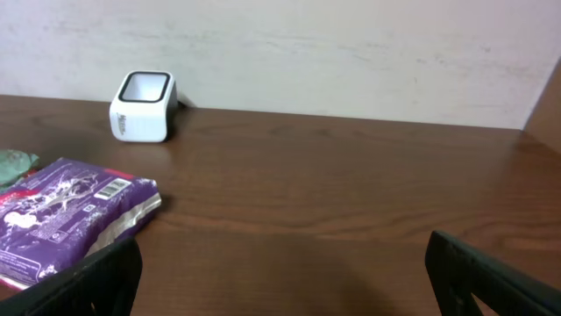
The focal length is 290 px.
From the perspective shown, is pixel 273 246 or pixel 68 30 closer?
pixel 273 246

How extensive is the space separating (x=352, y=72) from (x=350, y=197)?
0.943 ft

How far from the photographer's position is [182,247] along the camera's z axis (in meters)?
0.294

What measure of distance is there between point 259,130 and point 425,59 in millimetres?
346

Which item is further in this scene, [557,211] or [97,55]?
[97,55]

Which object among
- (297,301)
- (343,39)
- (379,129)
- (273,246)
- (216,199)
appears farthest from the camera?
(379,129)

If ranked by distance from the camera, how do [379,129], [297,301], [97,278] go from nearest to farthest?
[97,278], [297,301], [379,129]

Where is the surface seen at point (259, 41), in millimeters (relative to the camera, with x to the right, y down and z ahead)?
(-36, -217, 534)

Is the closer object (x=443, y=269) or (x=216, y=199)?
(x=443, y=269)

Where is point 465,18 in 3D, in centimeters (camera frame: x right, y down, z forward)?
(33.8, -24.8, 50.7)

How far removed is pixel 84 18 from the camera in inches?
20.57

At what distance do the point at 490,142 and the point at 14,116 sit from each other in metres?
0.908

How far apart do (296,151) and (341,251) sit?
20.9 centimetres

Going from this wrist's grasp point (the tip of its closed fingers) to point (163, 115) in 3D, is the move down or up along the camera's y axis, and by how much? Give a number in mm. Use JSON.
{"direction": "up", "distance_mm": 100}

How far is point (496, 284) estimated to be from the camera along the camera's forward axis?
64 mm

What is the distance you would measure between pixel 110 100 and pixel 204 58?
0.232 m

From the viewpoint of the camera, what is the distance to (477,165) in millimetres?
472

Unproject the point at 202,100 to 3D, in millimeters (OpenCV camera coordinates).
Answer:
(-157, -118, 595)

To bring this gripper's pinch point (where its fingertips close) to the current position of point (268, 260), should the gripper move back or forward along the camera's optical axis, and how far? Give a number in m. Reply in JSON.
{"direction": "forward", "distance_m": 0.192}

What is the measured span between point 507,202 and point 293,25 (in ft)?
1.444

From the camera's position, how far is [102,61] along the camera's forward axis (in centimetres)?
56.0

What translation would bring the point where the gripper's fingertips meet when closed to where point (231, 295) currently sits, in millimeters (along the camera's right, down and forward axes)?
(-41, 88, 158)

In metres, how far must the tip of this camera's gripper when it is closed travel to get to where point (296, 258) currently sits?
0.209

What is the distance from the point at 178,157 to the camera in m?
0.439

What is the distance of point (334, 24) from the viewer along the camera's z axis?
1.695 feet

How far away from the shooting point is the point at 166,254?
0.936 feet

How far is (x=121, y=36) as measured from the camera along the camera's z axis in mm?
535
